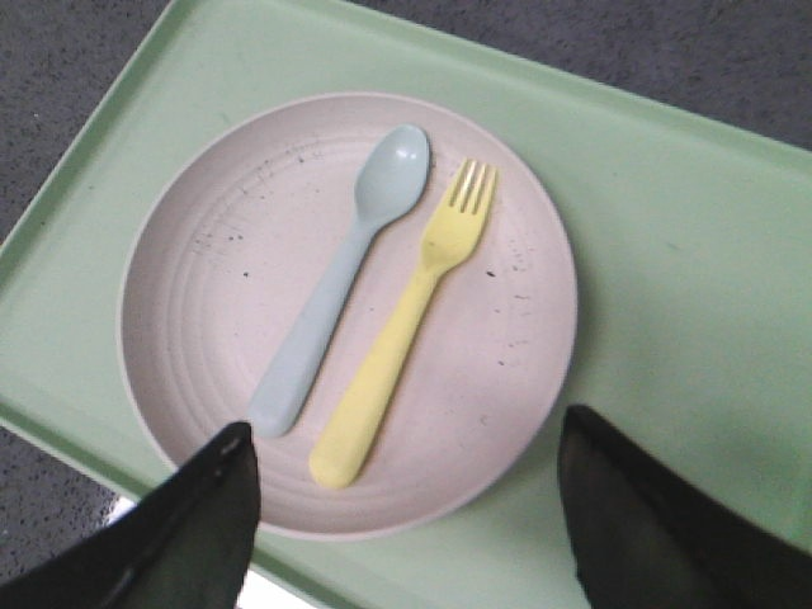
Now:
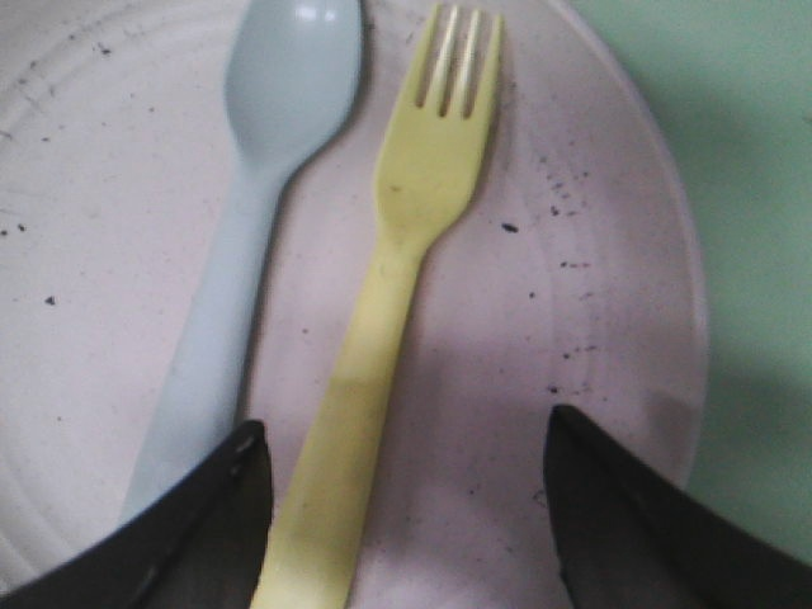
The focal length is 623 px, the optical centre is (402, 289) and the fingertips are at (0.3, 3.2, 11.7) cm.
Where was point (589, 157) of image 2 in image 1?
[534, 241]
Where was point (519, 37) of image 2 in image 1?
[505, 179]
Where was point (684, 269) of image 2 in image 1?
[569, 298]
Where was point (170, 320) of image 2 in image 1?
[304, 292]
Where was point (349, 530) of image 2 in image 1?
[376, 411]
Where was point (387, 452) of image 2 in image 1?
[404, 381]
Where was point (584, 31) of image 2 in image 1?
[534, 180]
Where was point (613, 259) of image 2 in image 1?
[541, 296]
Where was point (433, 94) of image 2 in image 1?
[459, 201]
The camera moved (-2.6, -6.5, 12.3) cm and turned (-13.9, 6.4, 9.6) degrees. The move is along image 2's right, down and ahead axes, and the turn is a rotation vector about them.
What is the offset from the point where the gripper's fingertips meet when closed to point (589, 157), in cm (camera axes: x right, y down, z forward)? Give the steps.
Match in image 1: (534, 241)
Lens distortion: small
Corrected for the turn = (534, 241) rotated by (13.9, -6.4, -9.6) degrees = (445, 69)
Disparity in x = 445 - 589 = -144 px
Pixels from centre = 445 - 402 = 43 px
Depth = (focal length · move right - pixels from centre · move ahead) / disparity = (623 · (-2.6) - 43 · 12.3) / (-144) = (-1619.8 - 528.9) / (-144) = -2148.7 / (-144) = 14.9 cm
Right of the camera = (x - centre x) · depth / focal length = (589 - 402) · 14.9 / 623 = 4.5 cm
Down from the camera = (y - centre y) · depth / focal length = (157 - 289) · 14.9 / 623 = -3.2 cm
From the fingertips = (right, down, depth) - fingertips = (4.5, -3.2, 14.9) - (0.3, 3.2, 11.7) = (4.2, -6.4, 3.2) cm
Between the fingers? no
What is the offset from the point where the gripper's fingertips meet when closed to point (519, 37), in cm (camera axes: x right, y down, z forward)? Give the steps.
Match in image 1: (505, 179)
Lens distortion: small
Corrected for the turn = (505, 179) rotated by (13.9, -6.4, -9.6) degrees = (406, 4)
Disparity in x = 406 - 519 = -113 px
Pixels from centre = 406 - 402 = 4 px
Depth = (focal length · move right - pixels from centre · move ahead) / disparity = (623 · (-2.6) - 4 · 12.3) / (-113) = (-1619.8 - 49.2) / (-113) = -1669 / (-113) = 14.8 cm
Right of the camera = (x - centre x) · depth / focal length = (519 - 402) · 14.8 / 623 = 2.8 cm
Down from the camera = (y - centre y) · depth / focal length = (37 - 289) · 14.8 / 623 = -6.0 cm
From the fingertips = (right, down, depth) - fingertips = (2.8, -6.0, 14.8) - (0.3, 3.2, 11.7) = (2.5, -9.2, 3.1) cm
Between the fingers? no
